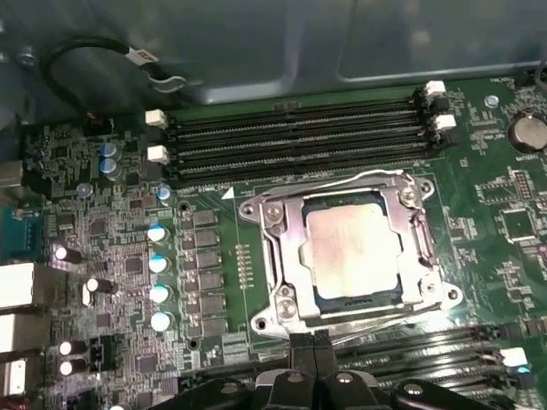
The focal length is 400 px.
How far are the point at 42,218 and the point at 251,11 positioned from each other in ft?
0.468

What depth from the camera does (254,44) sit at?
183mm

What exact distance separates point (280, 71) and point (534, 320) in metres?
0.177

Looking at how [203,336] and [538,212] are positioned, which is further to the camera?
[538,212]

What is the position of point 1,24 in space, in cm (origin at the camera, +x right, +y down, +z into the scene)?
(-10.1, -6.7, 14.8)

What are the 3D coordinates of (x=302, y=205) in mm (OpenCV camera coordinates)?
(15, 0, 198)

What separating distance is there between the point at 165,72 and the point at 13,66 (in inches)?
2.47

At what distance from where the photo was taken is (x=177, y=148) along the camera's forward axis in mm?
203

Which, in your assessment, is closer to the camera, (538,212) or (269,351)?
(269,351)

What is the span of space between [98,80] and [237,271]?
113 mm

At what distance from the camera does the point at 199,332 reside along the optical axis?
186mm

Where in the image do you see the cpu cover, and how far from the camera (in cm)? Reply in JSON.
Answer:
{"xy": [282, 250], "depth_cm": 19.2}

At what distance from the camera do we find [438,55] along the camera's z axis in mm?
205

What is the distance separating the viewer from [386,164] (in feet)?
0.691

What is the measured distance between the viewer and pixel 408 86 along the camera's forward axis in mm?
223

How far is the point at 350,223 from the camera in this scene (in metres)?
0.193

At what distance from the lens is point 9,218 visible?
19.1 centimetres
